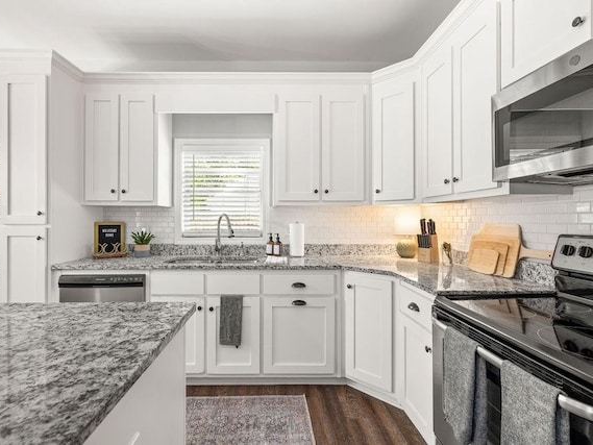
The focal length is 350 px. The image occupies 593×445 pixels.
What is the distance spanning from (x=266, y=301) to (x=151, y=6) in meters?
2.31

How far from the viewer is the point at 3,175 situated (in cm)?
251

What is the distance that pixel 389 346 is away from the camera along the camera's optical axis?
2.39m

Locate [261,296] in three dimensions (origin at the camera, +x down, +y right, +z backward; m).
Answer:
(0.56, -0.27, -2.65)

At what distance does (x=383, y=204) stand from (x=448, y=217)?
20.4 inches

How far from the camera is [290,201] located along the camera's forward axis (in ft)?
9.87

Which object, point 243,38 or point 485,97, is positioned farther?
point 243,38

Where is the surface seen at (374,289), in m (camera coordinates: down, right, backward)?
(0.46, 0.54, -2.47)

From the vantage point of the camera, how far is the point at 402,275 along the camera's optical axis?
2198 mm

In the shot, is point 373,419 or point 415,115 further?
point 415,115

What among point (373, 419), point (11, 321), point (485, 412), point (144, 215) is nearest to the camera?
point (11, 321)

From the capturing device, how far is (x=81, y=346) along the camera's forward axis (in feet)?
2.81

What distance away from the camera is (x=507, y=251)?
2.12 m

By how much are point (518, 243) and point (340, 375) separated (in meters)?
1.53

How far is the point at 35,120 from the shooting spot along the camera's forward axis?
2.53 meters

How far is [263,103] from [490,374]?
2510 mm

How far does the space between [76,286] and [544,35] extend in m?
3.11

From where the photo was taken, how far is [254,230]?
11.0 ft

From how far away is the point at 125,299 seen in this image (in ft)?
8.47

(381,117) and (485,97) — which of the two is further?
(381,117)

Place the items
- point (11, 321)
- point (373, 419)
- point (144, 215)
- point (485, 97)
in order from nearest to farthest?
point (11, 321) < point (485, 97) < point (373, 419) < point (144, 215)

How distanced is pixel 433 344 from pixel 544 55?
4.46 ft

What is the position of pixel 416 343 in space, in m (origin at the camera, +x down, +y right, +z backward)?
(0.70, 0.70, -2.08)
